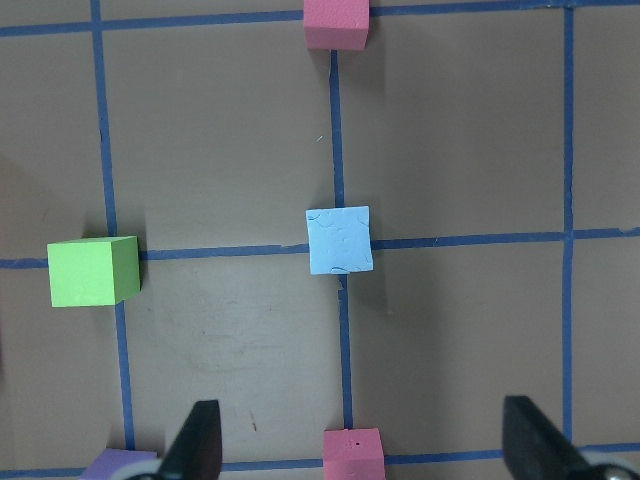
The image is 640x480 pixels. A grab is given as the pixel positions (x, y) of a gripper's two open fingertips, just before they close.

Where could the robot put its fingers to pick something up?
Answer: [[89, 230], [95, 308]]

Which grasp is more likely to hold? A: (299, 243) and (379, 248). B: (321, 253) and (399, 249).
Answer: A

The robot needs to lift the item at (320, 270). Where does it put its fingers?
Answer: [[299, 241], [377, 235]]

